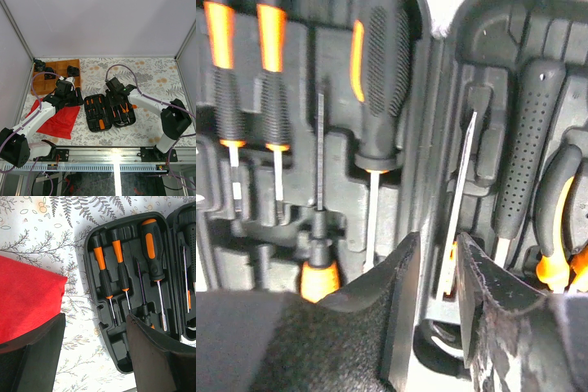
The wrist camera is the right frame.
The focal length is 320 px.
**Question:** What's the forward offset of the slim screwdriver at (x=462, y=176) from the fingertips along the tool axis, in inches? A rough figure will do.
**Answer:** 2 inches

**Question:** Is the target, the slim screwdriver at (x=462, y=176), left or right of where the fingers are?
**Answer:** right

